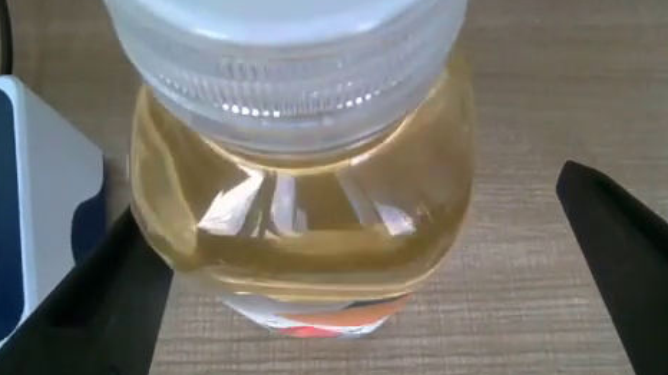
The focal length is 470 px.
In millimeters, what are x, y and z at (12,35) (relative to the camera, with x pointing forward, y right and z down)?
(246, -170, -81)

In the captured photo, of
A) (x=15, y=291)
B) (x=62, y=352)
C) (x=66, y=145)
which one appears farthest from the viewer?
(x=66, y=145)

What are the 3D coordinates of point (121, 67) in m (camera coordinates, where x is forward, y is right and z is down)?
(0.240, -0.110, -0.062)

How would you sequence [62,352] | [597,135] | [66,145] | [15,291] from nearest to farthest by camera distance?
[62,352] → [15,291] → [66,145] → [597,135]

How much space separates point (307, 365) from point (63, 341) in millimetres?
130

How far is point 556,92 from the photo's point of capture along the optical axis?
0.241 metres

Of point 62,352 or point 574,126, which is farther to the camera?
point 574,126

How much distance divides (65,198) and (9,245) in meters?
0.033

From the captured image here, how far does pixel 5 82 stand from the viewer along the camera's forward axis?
15.6cm

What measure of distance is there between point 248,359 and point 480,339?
0.097m

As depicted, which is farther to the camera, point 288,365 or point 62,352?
point 288,365

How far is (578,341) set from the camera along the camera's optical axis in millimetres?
192

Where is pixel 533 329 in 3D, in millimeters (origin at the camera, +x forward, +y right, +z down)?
(194, 84, 60)

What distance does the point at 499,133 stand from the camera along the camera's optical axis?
0.231 metres

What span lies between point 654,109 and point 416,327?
6.68 inches

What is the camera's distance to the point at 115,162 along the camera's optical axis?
221mm

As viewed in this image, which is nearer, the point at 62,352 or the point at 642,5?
the point at 62,352

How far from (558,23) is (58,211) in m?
0.261

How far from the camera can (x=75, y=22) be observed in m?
0.249

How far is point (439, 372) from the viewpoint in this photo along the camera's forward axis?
0.186m

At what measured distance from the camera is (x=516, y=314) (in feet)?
0.644

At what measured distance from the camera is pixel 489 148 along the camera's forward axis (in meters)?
0.227

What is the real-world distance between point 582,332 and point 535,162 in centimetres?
8.1
